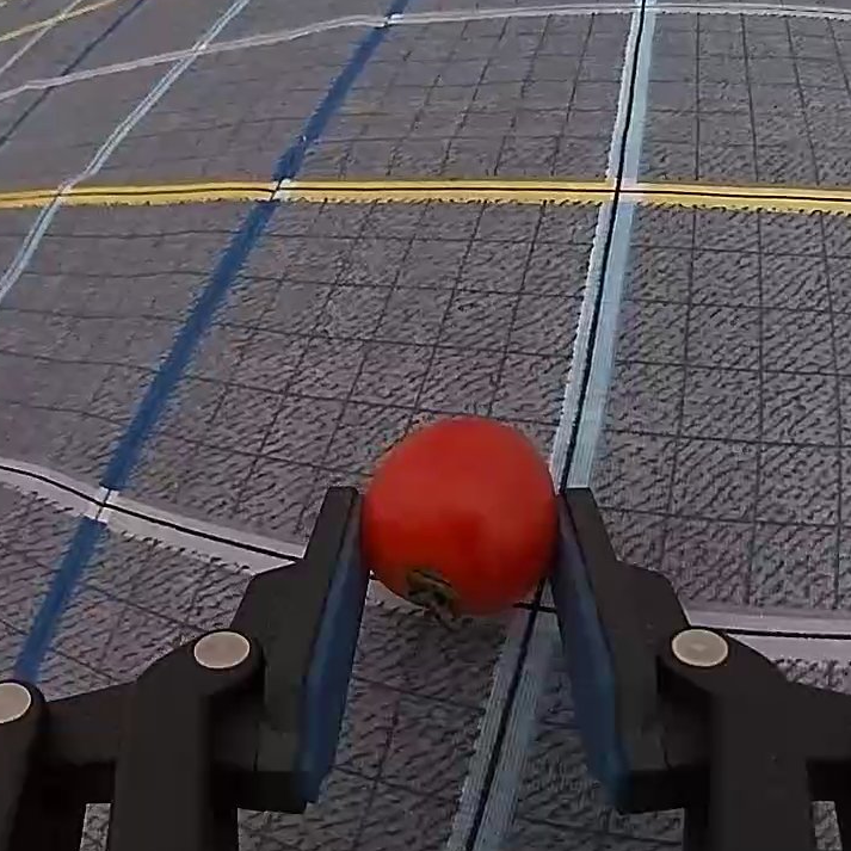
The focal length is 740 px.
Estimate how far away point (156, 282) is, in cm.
20.6
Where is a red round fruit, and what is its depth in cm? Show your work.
Location: (458, 504)
Edge pixels: (362, 515), (555, 515)
Apparent span = 555 - 362 = 193 px
True span ≈ 2.9 cm
Distance from the camera = focal length * true span / apparent span = 740 * 2.9 / 193 = 11.1 cm
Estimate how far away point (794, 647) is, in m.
0.105
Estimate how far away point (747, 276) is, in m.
0.158
